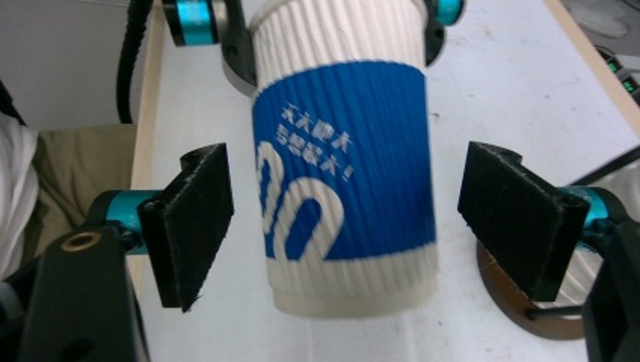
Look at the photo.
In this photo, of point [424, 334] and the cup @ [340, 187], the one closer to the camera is the cup @ [340, 187].
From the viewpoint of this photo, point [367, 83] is eighty-four millimetres away.
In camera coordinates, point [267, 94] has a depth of ninety-three millimetres.
